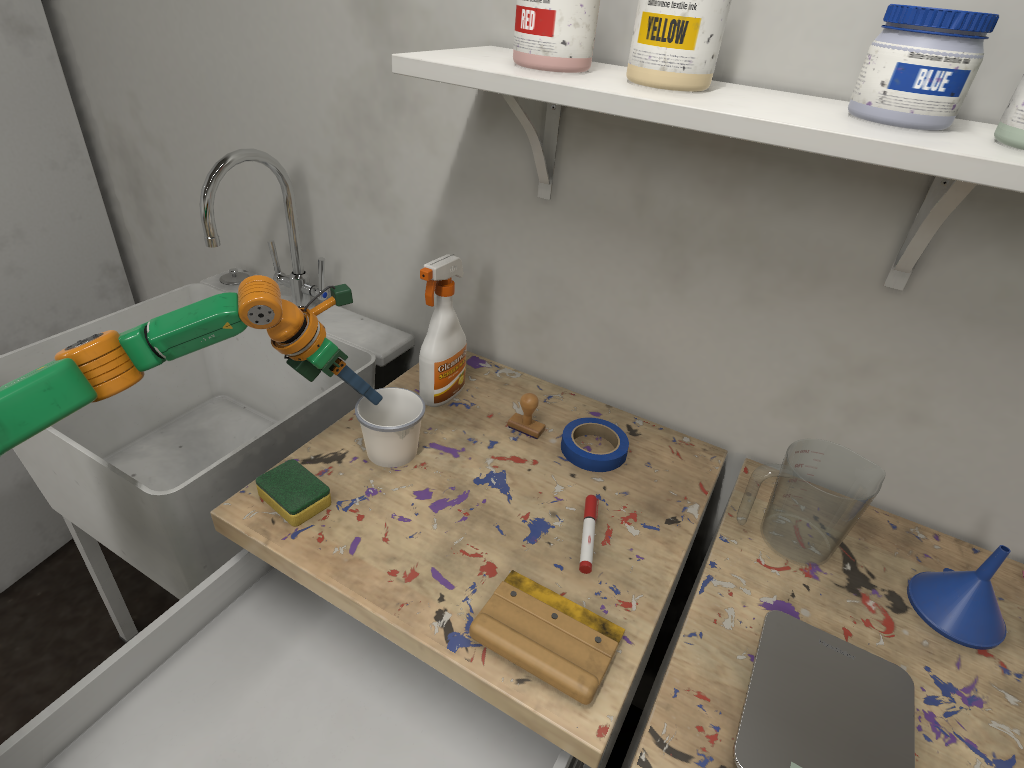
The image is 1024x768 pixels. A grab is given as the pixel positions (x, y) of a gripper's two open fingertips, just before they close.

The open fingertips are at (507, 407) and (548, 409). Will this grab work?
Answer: Yes

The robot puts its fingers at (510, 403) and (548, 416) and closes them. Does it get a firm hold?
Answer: Yes

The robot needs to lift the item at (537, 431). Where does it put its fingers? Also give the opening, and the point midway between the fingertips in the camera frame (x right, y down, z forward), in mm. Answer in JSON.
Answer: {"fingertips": [[511, 404], [543, 419]], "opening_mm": 63, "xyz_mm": [26, 48, 1011]}

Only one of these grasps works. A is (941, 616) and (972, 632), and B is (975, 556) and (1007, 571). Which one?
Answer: B

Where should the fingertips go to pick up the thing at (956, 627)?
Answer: [[967, 539], [997, 593]]

